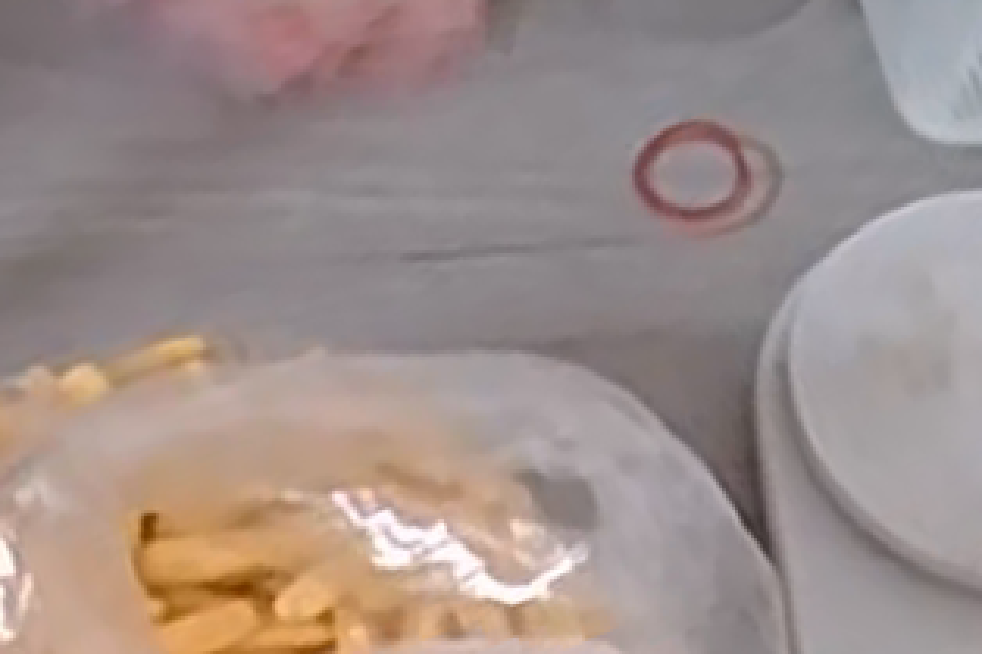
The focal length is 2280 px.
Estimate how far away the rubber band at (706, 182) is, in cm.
72.2
